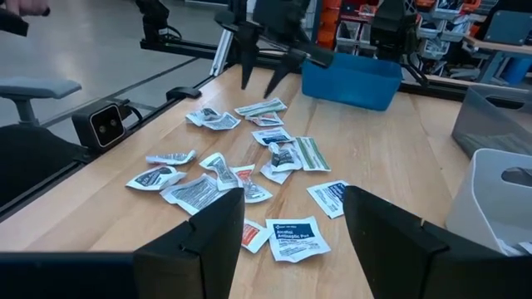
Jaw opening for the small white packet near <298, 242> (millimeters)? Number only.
51
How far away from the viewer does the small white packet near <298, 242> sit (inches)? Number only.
9.6
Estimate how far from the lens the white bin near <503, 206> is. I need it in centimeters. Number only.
27.1
